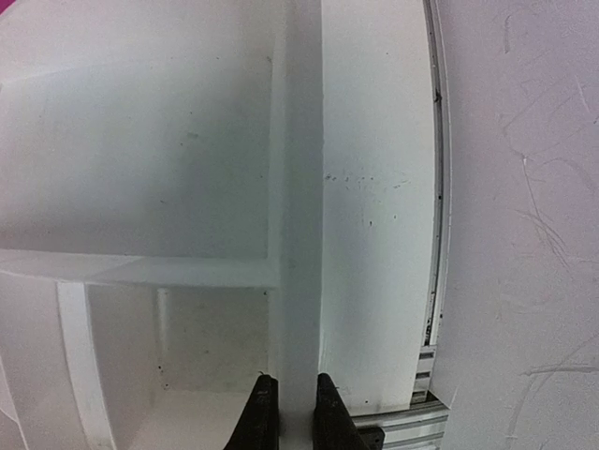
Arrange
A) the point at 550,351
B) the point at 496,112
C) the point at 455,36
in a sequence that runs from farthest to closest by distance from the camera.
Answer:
1. the point at 455,36
2. the point at 496,112
3. the point at 550,351

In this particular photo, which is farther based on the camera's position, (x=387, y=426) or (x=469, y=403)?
(x=387, y=426)

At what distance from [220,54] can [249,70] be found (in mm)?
40

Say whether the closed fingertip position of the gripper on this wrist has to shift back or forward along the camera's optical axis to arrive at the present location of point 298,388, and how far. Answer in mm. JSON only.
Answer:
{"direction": "back", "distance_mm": 19}

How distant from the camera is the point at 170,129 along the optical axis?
1.040ft

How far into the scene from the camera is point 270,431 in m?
0.064

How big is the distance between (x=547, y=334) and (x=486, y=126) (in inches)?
8.83

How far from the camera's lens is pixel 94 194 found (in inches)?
12.04

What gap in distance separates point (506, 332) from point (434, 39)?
1.212 ft

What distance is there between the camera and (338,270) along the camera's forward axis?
34.0cm

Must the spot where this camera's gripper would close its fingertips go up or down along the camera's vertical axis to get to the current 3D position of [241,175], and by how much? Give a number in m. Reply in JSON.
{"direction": "up", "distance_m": 0.102}

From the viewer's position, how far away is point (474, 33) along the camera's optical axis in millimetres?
301

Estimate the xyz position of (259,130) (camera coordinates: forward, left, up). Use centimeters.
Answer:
(32.2, 3.5, 9.8)

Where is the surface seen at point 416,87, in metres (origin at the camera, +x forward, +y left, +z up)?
(0.348, -0.151, 0.168)

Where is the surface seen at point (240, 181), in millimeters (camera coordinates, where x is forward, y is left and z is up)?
(324, 54, 45)

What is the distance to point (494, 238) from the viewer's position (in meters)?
0.295

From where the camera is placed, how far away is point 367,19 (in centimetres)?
34.1

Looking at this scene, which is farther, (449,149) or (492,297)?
(449,149)

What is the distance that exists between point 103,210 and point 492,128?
430 mm

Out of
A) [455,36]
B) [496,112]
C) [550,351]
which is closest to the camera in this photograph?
[550,351]

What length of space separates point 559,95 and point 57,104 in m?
0.523

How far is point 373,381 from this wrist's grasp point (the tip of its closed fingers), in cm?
30.3

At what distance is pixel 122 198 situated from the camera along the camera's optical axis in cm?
31.0

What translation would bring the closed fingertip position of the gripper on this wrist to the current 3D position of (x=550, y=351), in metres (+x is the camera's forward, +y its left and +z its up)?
(0.108, -0.223, -0.057)

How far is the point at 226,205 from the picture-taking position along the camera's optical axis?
12.70 inches

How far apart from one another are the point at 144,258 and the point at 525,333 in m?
0.389

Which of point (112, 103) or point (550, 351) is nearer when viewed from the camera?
point (550, 351)
